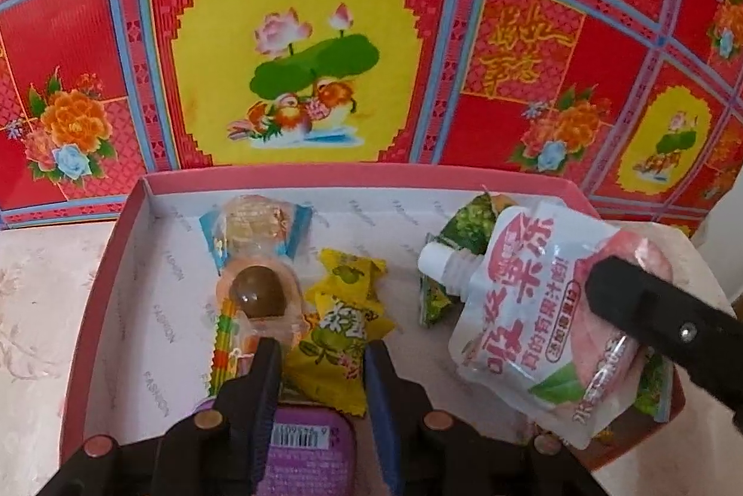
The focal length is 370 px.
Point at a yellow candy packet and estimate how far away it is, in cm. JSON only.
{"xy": [325, 366], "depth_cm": 11.7}
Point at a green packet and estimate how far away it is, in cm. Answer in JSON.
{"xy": [471, 226], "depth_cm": 16.5}
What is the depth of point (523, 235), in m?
0.115
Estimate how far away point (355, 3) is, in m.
0.131
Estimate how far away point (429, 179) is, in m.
0.208
